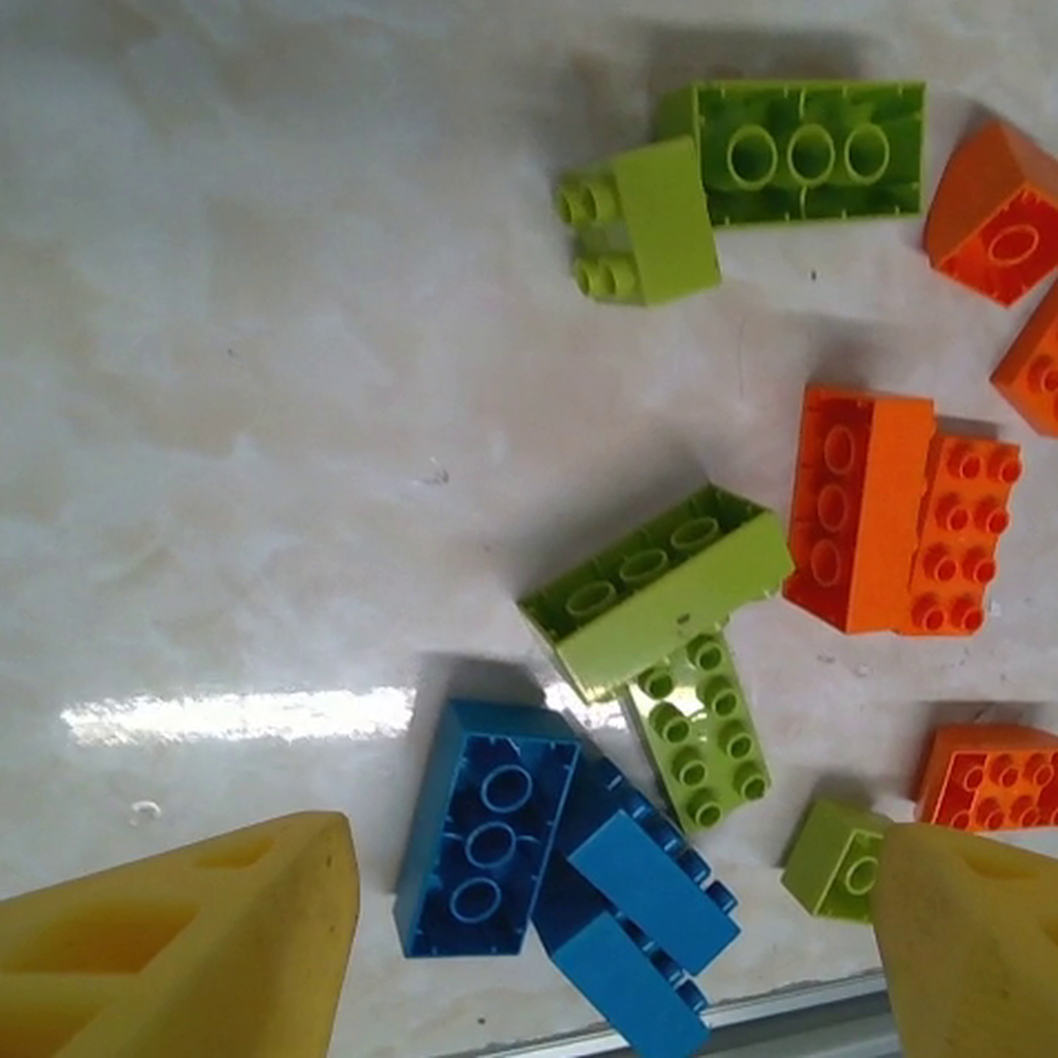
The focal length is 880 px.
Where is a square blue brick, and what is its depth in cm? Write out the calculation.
Location: (501, 767)
Edge pixels: (451, 955), (516, 708)
Size in pixels = √((516 − 451)² + (955 − 708)²) = 255 px
Actual size ≈ 6.6 cm
Distance from the camera = focal length × actual size / size in pixels = 880 × 6.6 / 255 = 22.8 cm
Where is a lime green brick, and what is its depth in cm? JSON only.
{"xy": [792, 150], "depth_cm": 20.9}
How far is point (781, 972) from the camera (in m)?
0.31
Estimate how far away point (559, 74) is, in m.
0.20
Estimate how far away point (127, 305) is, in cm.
17.9
